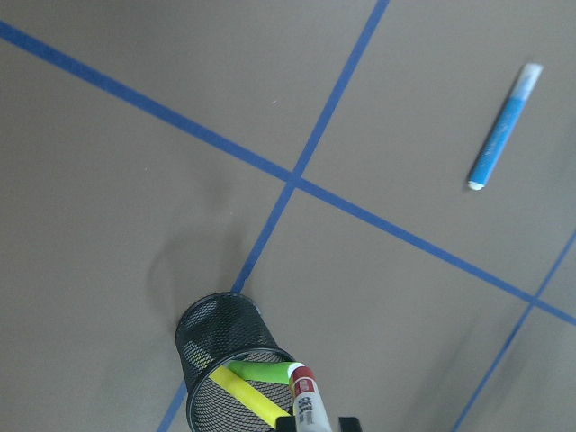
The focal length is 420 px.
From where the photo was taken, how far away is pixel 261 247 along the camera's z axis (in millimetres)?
416

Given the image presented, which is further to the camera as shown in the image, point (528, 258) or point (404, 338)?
point (528, 258)

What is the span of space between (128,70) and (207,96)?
6.5 cm

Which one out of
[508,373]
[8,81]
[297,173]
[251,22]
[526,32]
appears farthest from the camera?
[508,373]

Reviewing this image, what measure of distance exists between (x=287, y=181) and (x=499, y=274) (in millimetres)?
342

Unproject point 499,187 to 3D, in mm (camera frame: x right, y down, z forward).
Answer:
(265, -38, 523)

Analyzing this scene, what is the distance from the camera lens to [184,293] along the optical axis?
15.61 inches

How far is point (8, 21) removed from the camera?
290 millimetres

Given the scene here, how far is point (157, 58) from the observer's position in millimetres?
336

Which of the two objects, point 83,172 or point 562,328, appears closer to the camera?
point 83,172

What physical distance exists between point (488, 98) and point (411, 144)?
11.5cm

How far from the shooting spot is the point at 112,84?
32.7 cm

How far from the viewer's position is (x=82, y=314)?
0.364 m

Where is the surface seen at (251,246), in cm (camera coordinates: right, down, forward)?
(-3.6, 2.8, 41.1)

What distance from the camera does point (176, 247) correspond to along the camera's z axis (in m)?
0.382

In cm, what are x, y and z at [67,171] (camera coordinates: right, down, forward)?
(-17.5, -3.7, 33.1)

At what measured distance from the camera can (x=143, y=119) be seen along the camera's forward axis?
342mm

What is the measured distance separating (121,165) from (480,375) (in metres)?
0.547

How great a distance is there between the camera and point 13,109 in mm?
307

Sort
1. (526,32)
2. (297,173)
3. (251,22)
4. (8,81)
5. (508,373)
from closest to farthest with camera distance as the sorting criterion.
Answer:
(8,81) → (251,22) → (297,173) → (526,32) → (508,373)

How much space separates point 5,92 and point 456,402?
2.076 ft

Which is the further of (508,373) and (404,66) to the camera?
(508,373)

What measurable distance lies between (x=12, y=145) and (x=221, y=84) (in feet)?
0.555
